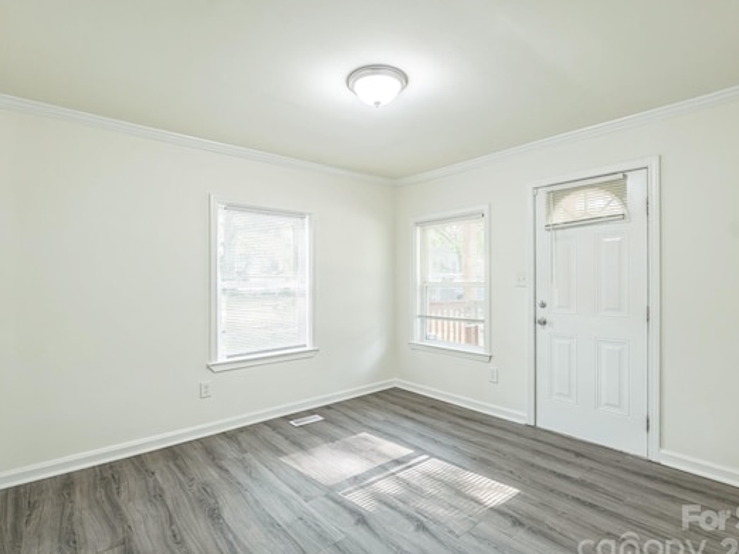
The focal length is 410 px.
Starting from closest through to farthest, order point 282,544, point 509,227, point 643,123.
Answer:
point 282,544 < point 643,123 < point 509,227

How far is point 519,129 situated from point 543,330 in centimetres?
172

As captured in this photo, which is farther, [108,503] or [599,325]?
[599,325]

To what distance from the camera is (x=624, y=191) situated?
3.13m

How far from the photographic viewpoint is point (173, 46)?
215 cm

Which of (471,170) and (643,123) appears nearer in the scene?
(643,123)

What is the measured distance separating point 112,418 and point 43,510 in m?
0.74

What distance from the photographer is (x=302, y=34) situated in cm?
204

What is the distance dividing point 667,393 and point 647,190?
1.47 meters

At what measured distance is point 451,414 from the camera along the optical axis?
4.01m

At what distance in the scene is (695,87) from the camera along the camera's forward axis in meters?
2.58

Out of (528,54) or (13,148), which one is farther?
(13,148)

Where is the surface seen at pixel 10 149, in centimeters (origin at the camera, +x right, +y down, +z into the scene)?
(-233, -83, 273)

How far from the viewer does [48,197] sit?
2.85m

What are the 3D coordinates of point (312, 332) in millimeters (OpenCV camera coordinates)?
(-585, 575, 4258)

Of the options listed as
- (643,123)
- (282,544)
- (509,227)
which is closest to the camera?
(282,544)

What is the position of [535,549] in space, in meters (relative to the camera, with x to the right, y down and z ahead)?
(0.83, 1.36, 2.02)

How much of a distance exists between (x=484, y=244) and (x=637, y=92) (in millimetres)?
1769

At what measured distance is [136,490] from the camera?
261 cm

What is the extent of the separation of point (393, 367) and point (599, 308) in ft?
8.19

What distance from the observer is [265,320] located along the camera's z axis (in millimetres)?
3993

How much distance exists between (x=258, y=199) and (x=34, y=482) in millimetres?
2658

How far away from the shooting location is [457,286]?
14.6 ft
